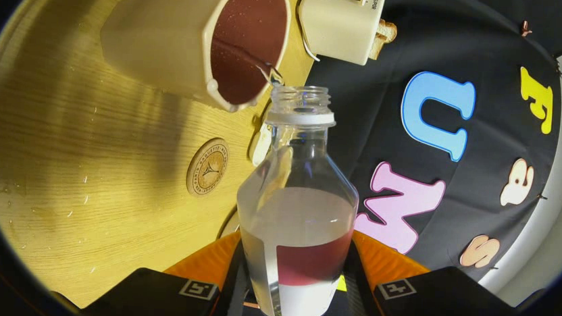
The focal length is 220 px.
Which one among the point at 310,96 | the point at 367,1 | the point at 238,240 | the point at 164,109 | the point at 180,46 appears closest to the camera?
the point at 180,46

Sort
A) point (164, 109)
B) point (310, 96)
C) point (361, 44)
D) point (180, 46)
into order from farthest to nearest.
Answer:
1. point (361, 44)
2. point (164, 109)
3. point (310, 96)
4. point (180, 46)

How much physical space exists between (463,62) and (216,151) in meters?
0.91

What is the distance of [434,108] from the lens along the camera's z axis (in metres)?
0.61

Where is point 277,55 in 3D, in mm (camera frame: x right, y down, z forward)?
(-4, -75, 128)

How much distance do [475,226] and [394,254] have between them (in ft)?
3.01

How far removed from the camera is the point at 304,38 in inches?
17.38

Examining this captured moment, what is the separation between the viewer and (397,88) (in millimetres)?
628

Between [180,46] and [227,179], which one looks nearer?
[180,46]

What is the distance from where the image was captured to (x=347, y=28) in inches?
12.81

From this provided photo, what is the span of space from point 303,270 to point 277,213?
0.129ft

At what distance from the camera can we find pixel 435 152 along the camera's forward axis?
0.62 meters

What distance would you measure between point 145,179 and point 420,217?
0.81 metres

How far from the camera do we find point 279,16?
0.11 metres

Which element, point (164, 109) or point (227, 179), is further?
point (227, 179)

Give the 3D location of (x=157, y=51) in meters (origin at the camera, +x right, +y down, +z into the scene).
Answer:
(-0.055, -0.050, 0.074)

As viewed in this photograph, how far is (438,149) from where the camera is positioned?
0.62 m

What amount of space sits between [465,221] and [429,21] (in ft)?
3.04

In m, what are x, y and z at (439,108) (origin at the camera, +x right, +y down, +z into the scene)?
(0.543, -0.185, 0.602)

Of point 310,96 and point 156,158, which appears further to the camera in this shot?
point 156,158

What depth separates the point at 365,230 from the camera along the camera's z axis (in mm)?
696

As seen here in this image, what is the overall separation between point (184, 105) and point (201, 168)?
0.10m

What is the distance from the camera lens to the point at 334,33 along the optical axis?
1.173 feet
